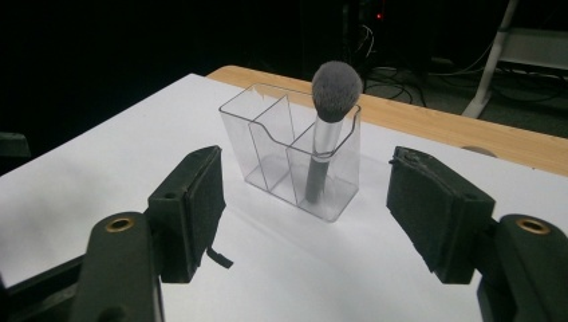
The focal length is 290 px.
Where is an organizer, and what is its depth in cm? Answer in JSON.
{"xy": [268, 116], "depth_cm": 29.0}
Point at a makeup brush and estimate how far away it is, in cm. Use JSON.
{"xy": [336, 82], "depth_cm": 17.4}
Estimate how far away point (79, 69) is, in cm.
95.2
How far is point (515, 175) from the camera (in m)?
0.295
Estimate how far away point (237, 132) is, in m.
0.292
